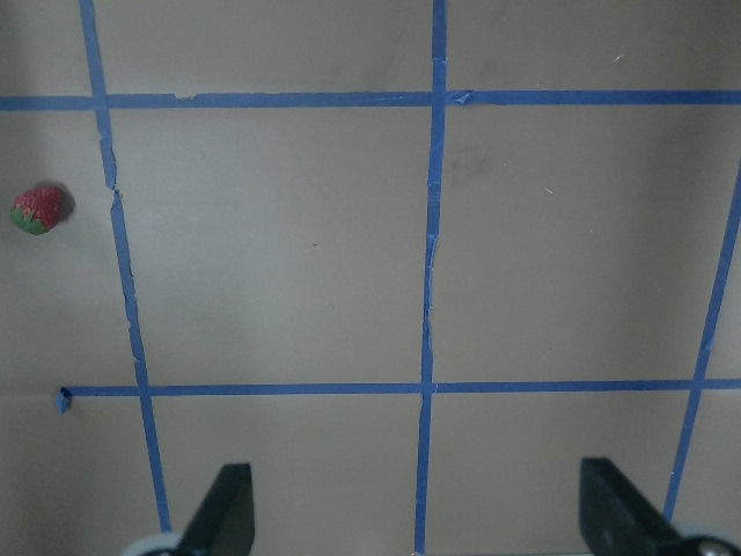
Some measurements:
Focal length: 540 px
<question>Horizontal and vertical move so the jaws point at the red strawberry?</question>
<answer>25.5 centimeters to the left / 8.3 centimeters up</answer>
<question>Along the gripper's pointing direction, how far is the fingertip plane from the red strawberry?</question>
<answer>22.9 centimeters</answer>
